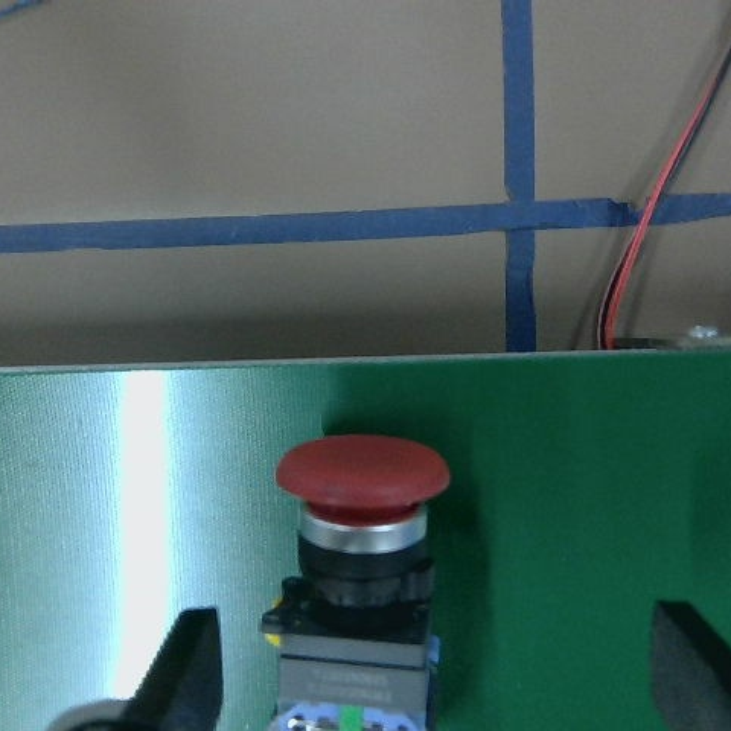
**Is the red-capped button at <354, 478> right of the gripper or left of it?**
Left

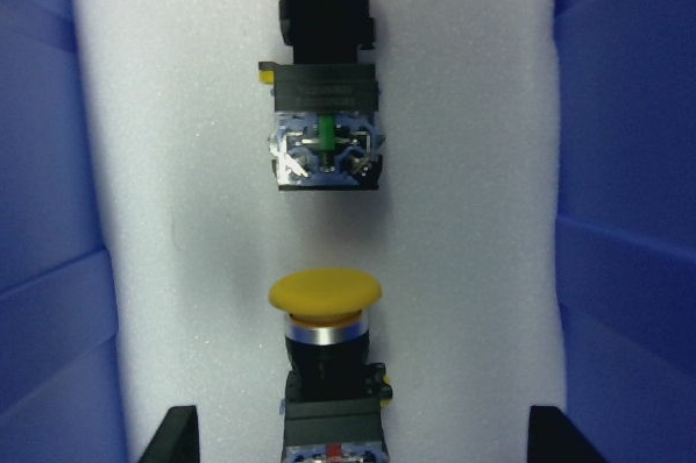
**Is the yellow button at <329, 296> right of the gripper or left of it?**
Left

